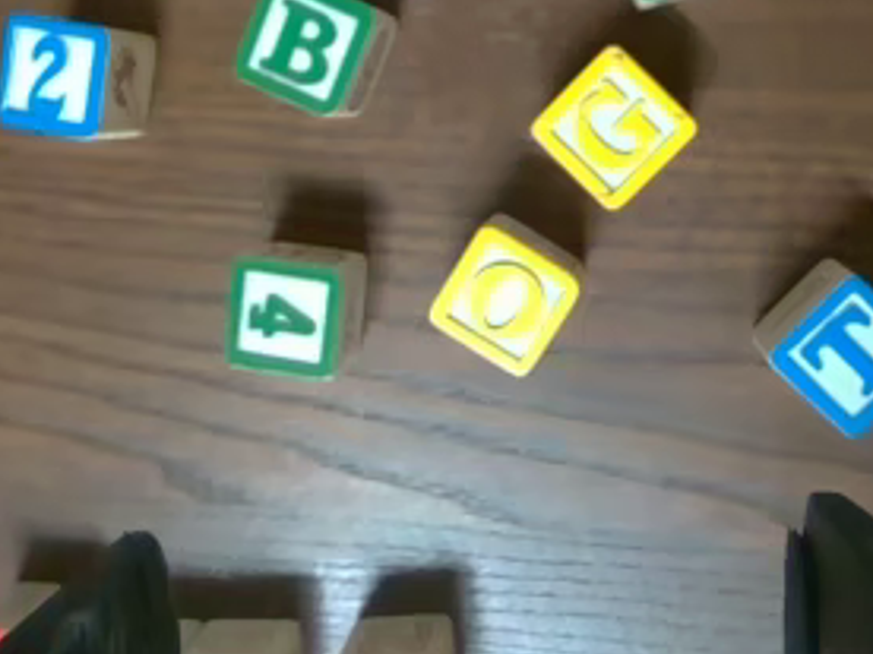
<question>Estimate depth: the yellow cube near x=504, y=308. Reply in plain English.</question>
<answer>The range from the camera to the yellow cube near x=504, y=308 is 0.26 m.</answer>
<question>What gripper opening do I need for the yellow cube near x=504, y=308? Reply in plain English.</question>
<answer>To fit around the yellow cube near x=504, y=308, the fingers should spread 0.03 m.</answer>
